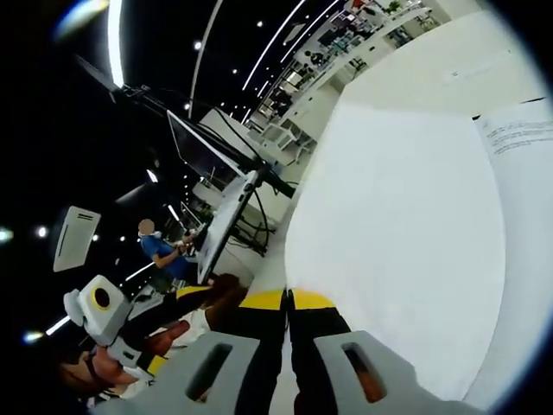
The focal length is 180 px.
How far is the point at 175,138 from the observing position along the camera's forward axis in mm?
421

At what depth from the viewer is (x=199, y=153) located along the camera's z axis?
407mm

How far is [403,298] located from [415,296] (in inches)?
0.48

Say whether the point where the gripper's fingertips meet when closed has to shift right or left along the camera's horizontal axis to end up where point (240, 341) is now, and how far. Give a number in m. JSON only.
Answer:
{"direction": "left", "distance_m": 0.021}

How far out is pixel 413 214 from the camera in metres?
0.16

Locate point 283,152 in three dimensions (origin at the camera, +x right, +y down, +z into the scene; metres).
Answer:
(0.004, -1.098, 3.274)

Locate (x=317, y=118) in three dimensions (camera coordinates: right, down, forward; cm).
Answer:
(47.8, -131.0, 231.6)

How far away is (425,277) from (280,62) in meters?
5.99

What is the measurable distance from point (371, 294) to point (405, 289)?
3.7 centimetres

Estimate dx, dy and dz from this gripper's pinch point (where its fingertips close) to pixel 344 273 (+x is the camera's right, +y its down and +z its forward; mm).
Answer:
(69, 12, 76)

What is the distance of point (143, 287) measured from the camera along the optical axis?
12.561ft

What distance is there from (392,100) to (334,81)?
270.4 cm

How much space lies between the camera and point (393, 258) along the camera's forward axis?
6.09 inches

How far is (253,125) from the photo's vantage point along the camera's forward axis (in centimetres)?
492.8

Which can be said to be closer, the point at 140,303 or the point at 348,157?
the point at 140,303

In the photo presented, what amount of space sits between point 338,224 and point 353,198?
0.05m

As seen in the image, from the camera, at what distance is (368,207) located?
0.23 metres

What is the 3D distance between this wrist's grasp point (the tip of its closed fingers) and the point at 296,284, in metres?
0.15

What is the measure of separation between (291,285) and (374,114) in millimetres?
411

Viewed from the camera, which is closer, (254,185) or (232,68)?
(254,185)

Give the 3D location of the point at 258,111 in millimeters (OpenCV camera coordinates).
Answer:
(-738, -2991, 4820)

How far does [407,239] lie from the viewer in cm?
15.2

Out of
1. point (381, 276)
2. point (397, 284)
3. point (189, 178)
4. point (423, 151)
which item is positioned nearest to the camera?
point (397, 284)

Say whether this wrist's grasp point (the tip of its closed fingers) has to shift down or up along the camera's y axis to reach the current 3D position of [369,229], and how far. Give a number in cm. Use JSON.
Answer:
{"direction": "up", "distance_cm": 4.0}

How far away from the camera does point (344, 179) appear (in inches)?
12.74

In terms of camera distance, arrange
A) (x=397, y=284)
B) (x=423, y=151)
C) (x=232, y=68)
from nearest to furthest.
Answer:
(x=397, y=284), (x=423, y=151), (x=232, y=68)

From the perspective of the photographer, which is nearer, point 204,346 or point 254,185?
point 204,346
